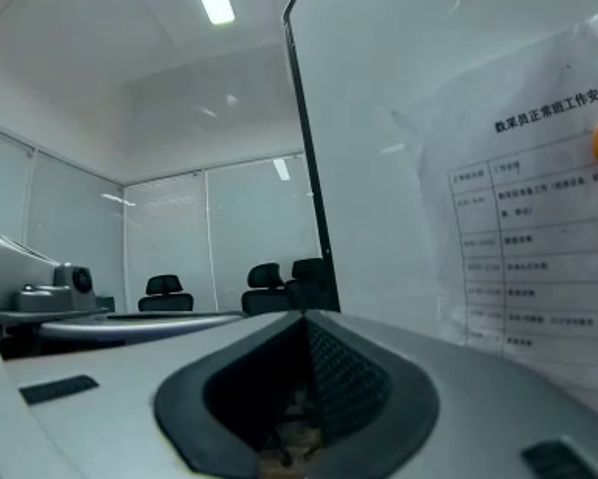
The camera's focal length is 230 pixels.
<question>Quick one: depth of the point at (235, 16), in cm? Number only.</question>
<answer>118.6</answer>
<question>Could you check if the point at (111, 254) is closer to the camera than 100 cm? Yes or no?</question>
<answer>no</answer>
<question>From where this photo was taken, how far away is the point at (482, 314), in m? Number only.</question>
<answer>0.134</answer>
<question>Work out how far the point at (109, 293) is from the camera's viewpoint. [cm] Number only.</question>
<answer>223.0</answer>
